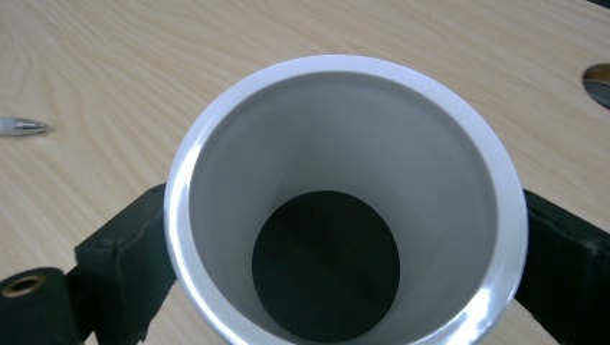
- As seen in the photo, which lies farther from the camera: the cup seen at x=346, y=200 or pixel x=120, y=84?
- Pixel x=120, y=84 is further away.
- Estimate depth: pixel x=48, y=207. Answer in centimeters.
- The camera is 17.8 cm from pixel x=48, y=207.
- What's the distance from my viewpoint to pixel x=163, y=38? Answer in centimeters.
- 24.6 cm or so.
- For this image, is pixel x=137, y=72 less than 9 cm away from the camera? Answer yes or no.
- No
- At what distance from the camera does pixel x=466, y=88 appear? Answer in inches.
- Its depth is about 8.5 in.
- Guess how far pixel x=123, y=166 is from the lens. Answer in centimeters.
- About 19.0 cm from the camera.
